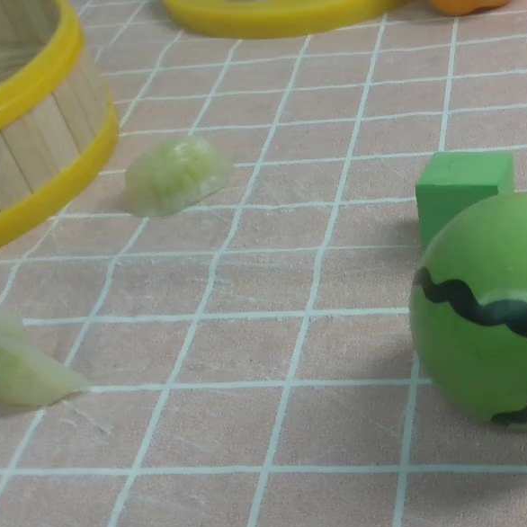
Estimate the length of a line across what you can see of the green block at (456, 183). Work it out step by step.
Actual size ≈ 4.4 cm
Endpoints: (417, 210), (503, 152)
Size in pixels = sqrt((503 - 417)^2 + (210 - 152)^2) = 104 px
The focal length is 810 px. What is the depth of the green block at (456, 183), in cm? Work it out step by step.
Distance from the camera = focal length * actual size / size in pixels = 810 * 4.4 / 104 = 34.3 cm
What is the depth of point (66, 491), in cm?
29.0
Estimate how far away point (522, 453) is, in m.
0.272
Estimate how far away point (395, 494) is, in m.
0.268
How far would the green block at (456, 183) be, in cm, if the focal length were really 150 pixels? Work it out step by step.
Distance from the camera = focal length * actual size / size in pixels = 150 * 4.4 / 104 = 6.3 cm
